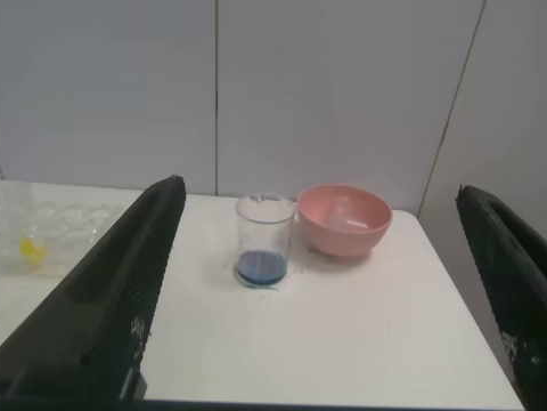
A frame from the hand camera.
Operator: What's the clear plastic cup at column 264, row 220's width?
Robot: Roughly 2.7 inches
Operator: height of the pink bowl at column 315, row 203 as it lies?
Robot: Roughly 2.9 inches
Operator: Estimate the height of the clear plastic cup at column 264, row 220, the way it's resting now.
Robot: Roughly 4.1 inches
